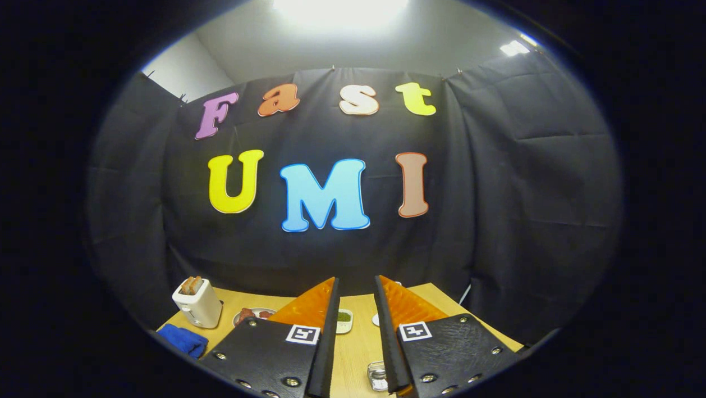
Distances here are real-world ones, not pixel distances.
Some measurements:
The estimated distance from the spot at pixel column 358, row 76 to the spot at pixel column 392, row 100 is 234 millimeters.
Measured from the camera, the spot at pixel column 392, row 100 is 760 millimeters away.
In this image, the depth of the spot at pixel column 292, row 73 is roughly 707 millimeters.
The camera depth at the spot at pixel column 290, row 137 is 706 millimeters.
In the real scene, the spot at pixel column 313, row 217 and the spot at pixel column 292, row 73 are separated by 861 millimeters, point to point.
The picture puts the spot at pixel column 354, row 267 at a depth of 735 millimeters.
